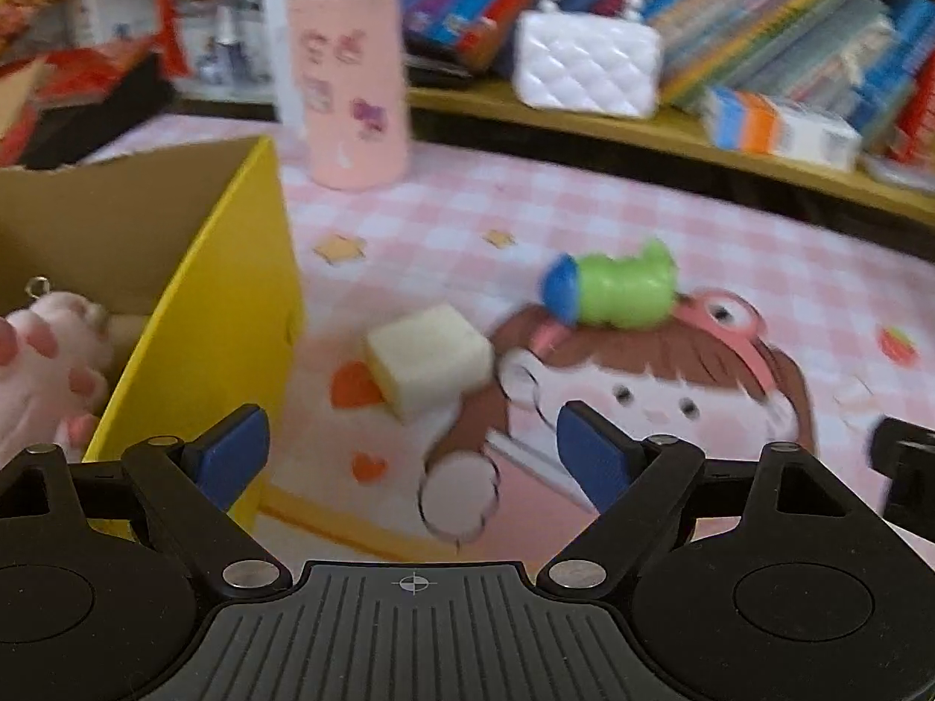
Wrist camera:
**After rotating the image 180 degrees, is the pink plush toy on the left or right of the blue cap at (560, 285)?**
Right

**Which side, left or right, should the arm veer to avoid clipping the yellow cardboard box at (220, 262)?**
Right

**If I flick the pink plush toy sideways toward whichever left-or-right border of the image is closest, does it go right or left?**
Left

